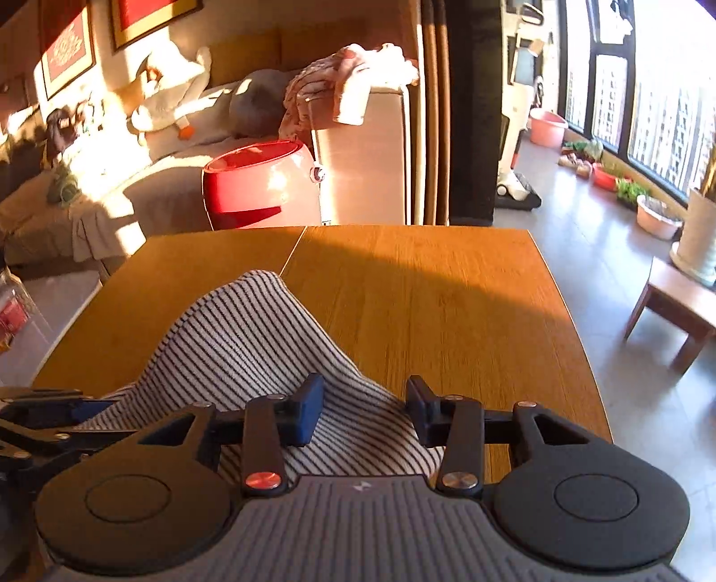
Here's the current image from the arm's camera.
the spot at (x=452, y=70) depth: 101.4cm
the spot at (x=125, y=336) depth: 27.4cm
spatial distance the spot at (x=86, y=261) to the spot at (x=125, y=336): 128.9cm
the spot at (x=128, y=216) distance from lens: 96.4cm
